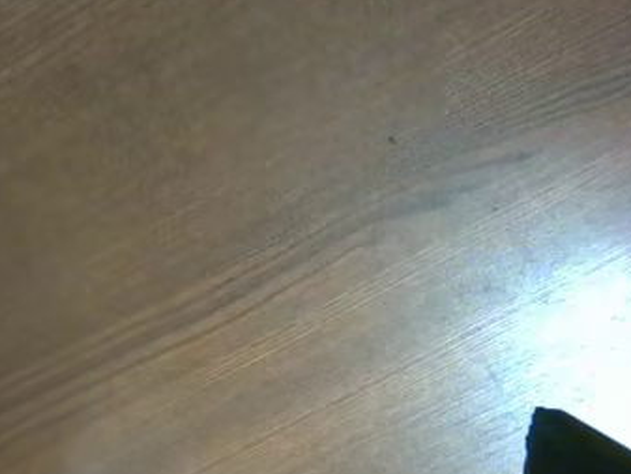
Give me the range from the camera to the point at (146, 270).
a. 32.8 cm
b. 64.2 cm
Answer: a
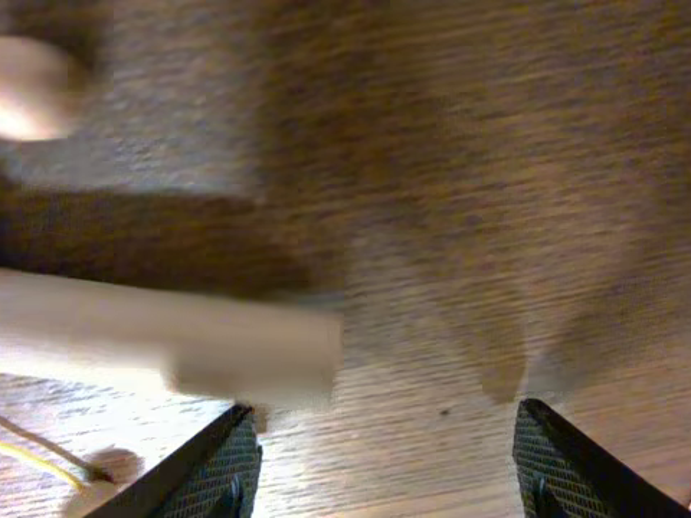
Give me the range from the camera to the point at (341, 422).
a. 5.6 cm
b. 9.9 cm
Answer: b
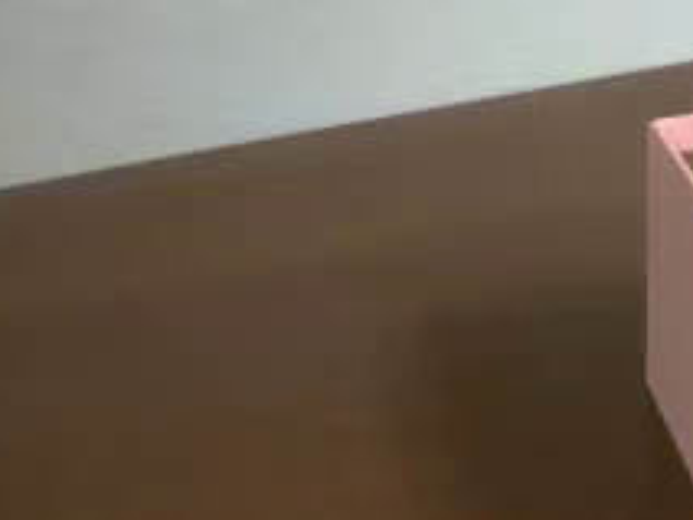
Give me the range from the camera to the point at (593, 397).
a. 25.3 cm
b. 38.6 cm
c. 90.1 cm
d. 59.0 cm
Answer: b
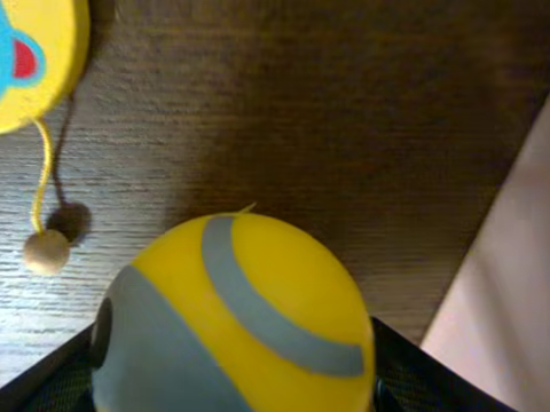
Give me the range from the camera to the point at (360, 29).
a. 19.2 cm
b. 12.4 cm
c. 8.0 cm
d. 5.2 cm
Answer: c
